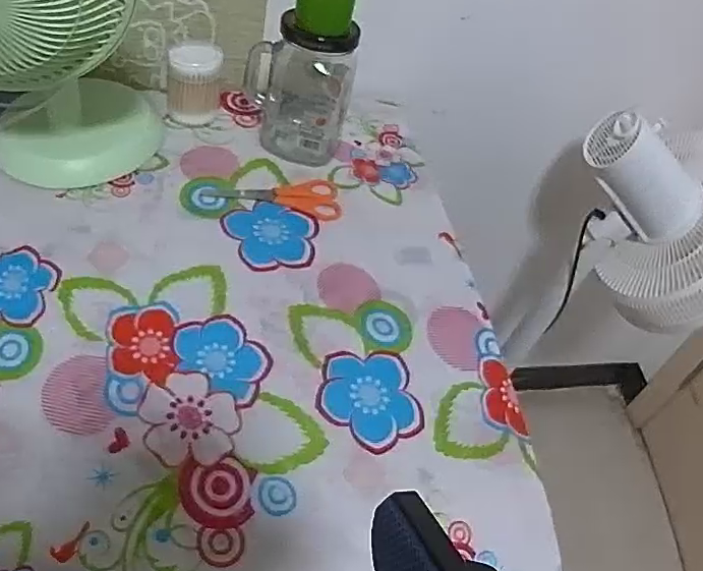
Relative to the camera, the point at (x=327, y=104) sits at a depth of 562 millimetres.
Seen from the camera, the point at (x=435, y=419) lies at a depth of 453 millimetres.
The distance from the camera to the point at (x=10, y=176) comes out to 517 millimetres.
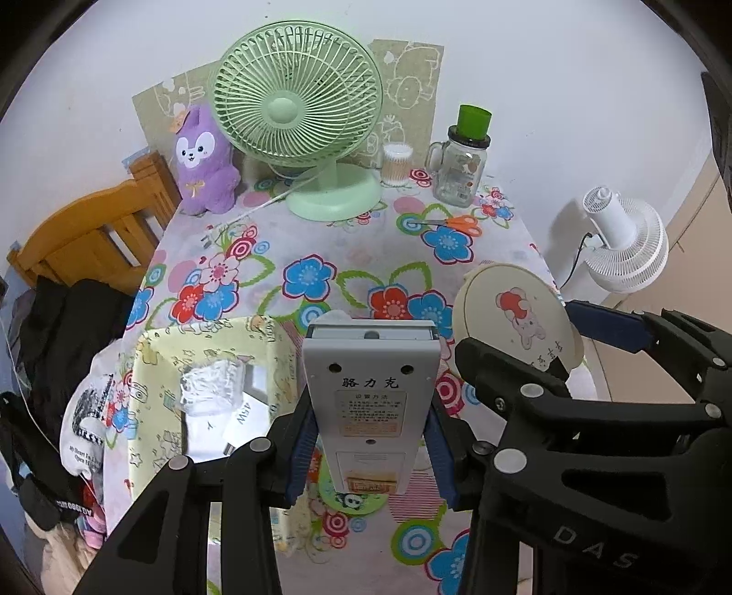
Relative to the camera, the point at (x=341, y=531) sits at a depth of 226 millimetres.
Seen from the camera, the point at (x=248, y=358) lies at a depth of 280 millimetres.
The distance from the camera to the point at (x=472, y=156) comes out to 378 millimetres.
